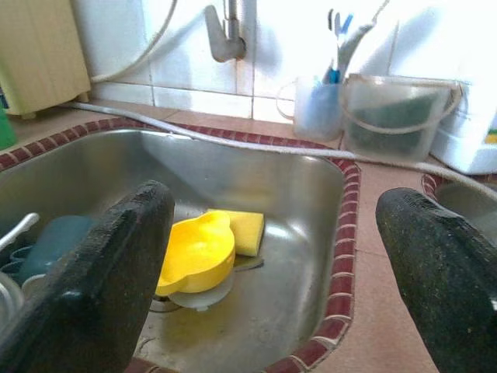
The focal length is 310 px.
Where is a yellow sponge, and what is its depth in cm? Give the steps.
Location: (246, 231)
Endpoints: (236, 254), (240, 211)
Apparent size = √((240 - 236)² + (254 - 211)²) = 43 px
True size ≈ 6.8 cm
Depth = focal length · true size / apparent size = 310 · 6.8 / 43 = 49.0 cm
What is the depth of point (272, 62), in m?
0.475
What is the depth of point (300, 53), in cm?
45.6
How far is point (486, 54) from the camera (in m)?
0.325
